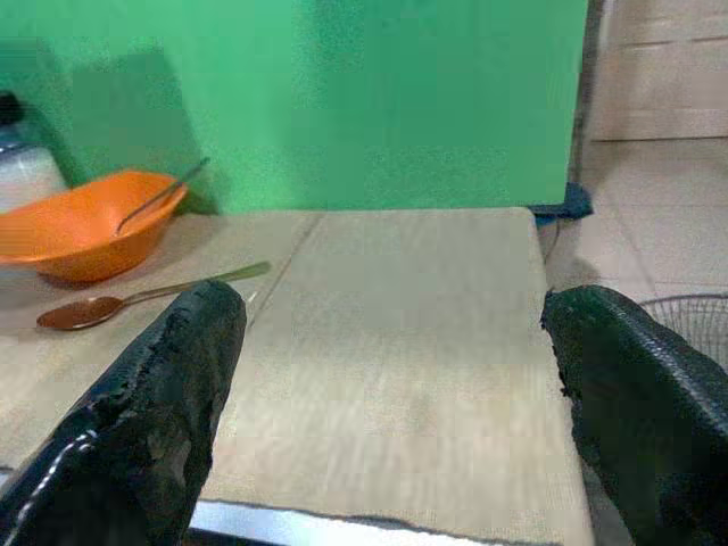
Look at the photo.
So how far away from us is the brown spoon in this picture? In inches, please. Its depth is about 16.2 inches.
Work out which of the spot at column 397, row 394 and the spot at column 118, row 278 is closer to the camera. The spot at column 397, row 394, it seems.
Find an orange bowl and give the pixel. column 80, row 234
